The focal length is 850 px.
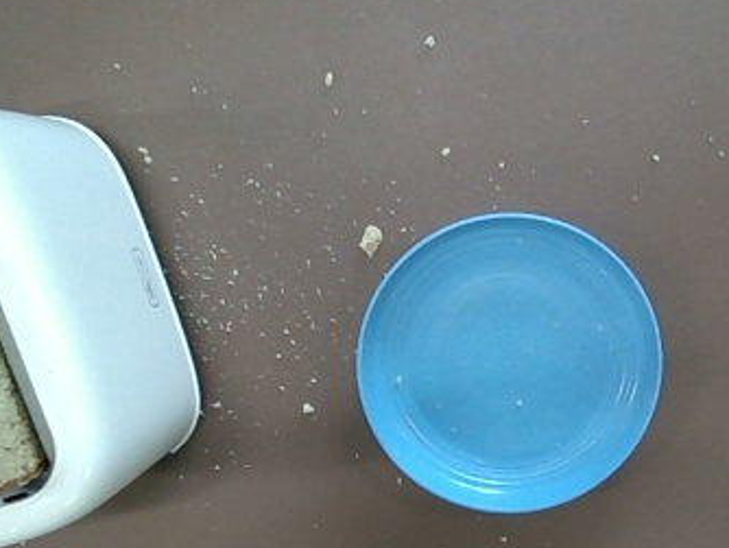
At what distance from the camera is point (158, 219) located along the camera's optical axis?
0.580 m

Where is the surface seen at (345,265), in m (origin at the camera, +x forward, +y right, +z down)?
(0.568, -0.011, -0.005)

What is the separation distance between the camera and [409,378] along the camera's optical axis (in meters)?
0.564

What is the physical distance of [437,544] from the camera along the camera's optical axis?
0.578 meters

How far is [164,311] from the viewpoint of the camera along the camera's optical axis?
0.552m

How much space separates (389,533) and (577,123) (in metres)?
0.306

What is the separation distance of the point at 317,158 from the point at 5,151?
0.190 m

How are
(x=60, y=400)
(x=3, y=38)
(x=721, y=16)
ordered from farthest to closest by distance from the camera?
(x=3, y=38), (x=721, y=16), (x=60, y=400)

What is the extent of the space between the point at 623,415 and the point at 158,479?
32.1 cm

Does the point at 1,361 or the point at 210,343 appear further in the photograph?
the point at 210,343

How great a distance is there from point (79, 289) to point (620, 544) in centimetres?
38.6

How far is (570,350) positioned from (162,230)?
11.03 inches

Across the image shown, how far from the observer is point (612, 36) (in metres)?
0.536

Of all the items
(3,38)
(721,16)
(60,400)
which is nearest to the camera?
(60,400)

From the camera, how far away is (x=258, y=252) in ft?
1.884

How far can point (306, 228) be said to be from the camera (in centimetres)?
56.9

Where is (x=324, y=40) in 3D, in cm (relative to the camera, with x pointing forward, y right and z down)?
(55.7, -2.4, -14.7)

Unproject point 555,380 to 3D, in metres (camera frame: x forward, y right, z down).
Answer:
(0.553, 0.128, 0.071)

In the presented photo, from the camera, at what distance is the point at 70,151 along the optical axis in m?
0.513

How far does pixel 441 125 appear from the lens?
553 millimetres

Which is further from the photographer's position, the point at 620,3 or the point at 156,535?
the point at 156,535

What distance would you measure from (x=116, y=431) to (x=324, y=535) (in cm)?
19.7

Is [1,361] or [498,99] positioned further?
[498,99]
